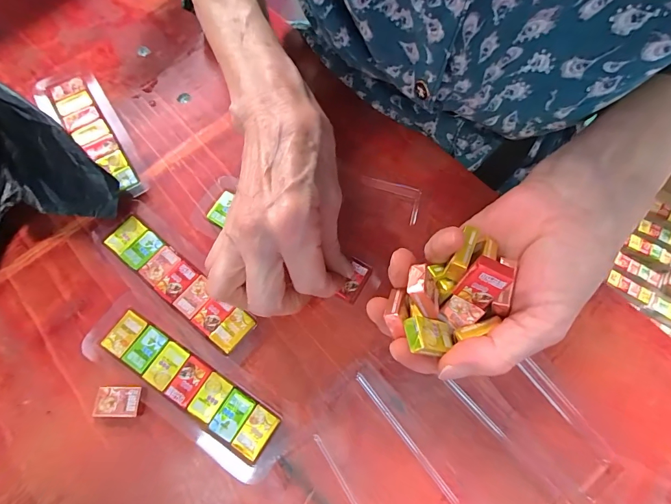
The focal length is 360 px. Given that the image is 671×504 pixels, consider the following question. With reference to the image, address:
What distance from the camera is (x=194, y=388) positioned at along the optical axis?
0.707ft

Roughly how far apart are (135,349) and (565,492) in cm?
26.7

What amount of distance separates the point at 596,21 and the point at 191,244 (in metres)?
0.267

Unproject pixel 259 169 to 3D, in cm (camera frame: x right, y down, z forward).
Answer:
(-4.1, -4.4, 19.4)

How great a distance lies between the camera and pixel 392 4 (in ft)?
0.644

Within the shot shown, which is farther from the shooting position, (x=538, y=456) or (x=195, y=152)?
(x=195, y=152)

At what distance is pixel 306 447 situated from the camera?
21.3 centimetres

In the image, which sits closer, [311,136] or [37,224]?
[311,136]

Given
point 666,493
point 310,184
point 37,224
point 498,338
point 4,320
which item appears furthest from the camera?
point 37,224

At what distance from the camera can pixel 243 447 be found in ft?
0.674

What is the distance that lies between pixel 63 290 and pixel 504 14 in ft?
1.018

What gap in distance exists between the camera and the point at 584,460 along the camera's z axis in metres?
0.211

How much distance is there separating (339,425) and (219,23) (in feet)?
0.865

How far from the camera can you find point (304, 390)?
22.2 centimetres

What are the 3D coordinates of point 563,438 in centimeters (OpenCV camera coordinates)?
(13.5, 11.0, 21.4)

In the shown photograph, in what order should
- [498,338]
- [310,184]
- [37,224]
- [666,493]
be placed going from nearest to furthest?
[498,338]
[310,184]
[666,493]
[37,224]

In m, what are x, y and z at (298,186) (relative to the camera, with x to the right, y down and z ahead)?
(-0.019, -0.033, 0.183)

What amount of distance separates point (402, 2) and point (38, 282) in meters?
0.286

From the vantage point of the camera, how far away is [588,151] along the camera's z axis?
186 mm

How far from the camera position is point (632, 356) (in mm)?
233

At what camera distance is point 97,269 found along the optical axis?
0.247 meters

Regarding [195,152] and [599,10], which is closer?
[599,10]

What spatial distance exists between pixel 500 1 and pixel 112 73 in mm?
301
